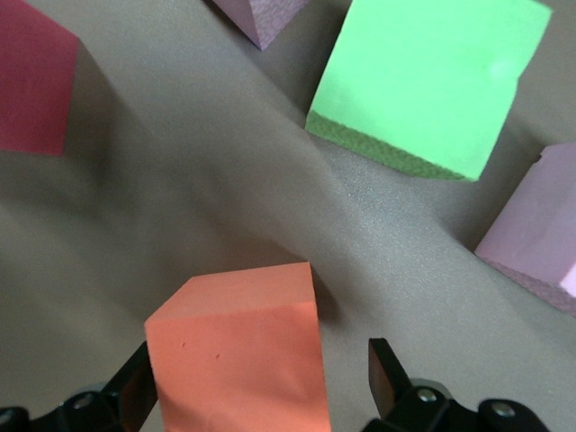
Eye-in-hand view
Q1. Moving rightward in the image from the orange block near (235,348), is the gripper heading away from or toward the green block near (417,92)?
A1. toward

Q2. With y measured upward from the image's bottom edge, is the y of the green block near (417,92) greater than the y of the orange block near (235,348)?
A2. yes

Q3. Discarding the one that sits higher in the picture, which of the pink block near (39,49) or the orange block near (235,348) is kept?
A3. the orange block

Q4. Imagine looking back at the camera from the far side of the scene. Would the pink block near (39,49) be on your left or right compared to the green block near (417,92)?
A4. right

Q5. If the pink block near (39,49) and the orange block near (235,348) traded places, would the orange block near (235,348) end up to the left or right of the pink block near (39,49)?
A5. left

